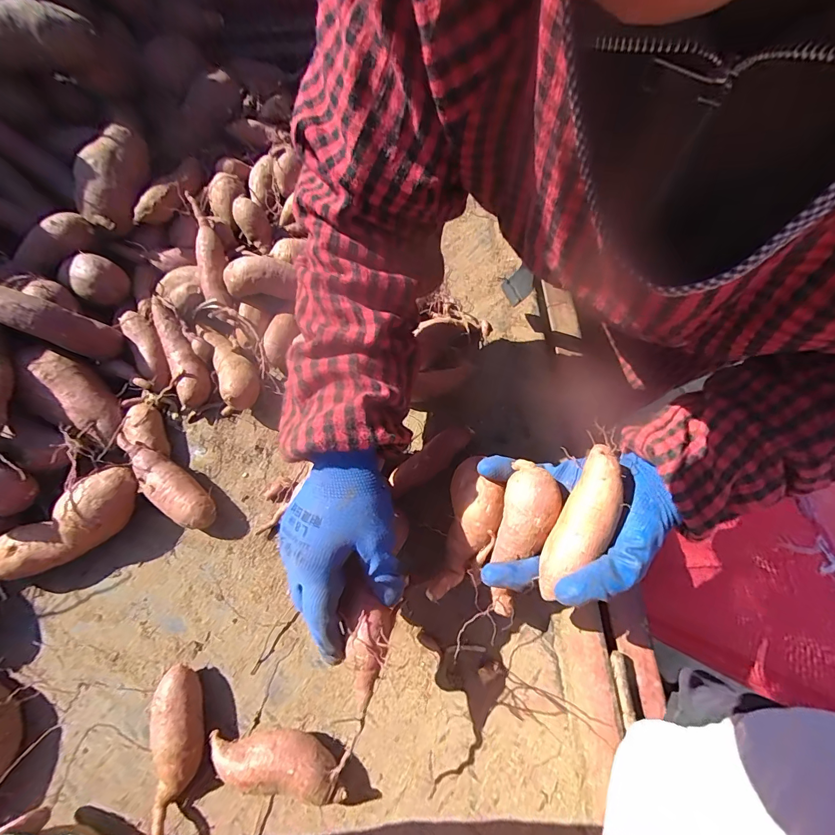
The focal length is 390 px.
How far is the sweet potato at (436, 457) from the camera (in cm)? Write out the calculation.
Endpoints: (392, 493), (471, 431)
Actual size ≈ 10.8 cm
Apparent size = √((471 - 392)² + (493 - 431)²) = 100 px
Distance from the camera = focal length × actual size / apparent size = 390 × 10.8 / 100 = 42.1 cm
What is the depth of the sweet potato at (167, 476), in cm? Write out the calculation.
Endpoints: (118, 437), (215, 520)
Actual size ≈ 13.7 cm
Apparent size = √((215 - 118)² + (520 - 437)²) = 128 px
Distance from the camera = focal length × actual size / apparent size = 390 × 13.7 / 128 = 41.7 cm
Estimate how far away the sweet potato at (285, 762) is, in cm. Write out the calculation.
Endpoints: (210, 749), (338, 772)
Actual size ≈ 11.1 cm
Apparent size = √((338 - 210)² + (772 - 749)²) = 130 px
Distance from the camera = focal length × actual size / apparent size = 390 × 11.1 / 130 = 33.3 cm
